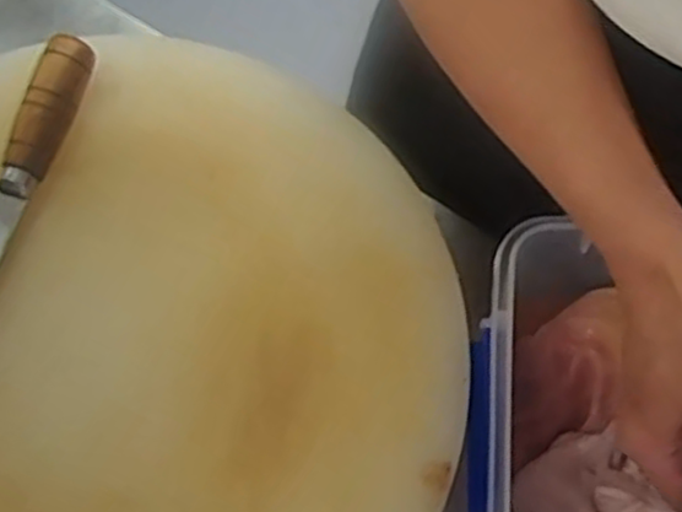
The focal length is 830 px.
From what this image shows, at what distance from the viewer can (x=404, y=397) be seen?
0.478 m

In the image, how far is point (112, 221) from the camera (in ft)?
1.705

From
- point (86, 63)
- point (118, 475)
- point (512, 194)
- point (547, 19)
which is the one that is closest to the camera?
point (547, 19)

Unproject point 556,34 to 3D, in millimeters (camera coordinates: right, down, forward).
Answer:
(98, -100, 392)

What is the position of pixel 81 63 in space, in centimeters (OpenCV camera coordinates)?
(-16.1, -11.8, 53.5)

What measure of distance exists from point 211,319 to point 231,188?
0.090 metres

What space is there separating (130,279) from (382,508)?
0.204 metres

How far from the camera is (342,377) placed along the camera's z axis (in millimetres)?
482

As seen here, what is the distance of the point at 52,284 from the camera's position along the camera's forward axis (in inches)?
19.65

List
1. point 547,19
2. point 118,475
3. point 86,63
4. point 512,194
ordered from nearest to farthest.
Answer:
point 547,19
point 118,475
point 86,63
point 512,194

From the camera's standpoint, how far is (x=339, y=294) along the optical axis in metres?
0.504

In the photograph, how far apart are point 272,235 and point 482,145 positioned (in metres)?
0.190

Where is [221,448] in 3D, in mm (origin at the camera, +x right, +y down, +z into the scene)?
(-68, 109, 463)

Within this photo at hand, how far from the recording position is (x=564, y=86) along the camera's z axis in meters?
0.391

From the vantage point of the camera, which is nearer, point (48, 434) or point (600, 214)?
point (600, 214)

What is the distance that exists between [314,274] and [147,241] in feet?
0.346

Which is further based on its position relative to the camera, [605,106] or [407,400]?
[407,400]

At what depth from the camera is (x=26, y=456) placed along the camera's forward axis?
0.467 meters

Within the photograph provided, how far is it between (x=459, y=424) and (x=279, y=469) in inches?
4.21

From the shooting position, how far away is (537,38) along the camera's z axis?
0.392 m

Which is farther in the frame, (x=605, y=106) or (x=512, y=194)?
(x=512, y=194)

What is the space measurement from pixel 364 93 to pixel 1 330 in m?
0.303

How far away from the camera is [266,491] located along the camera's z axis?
452 mm
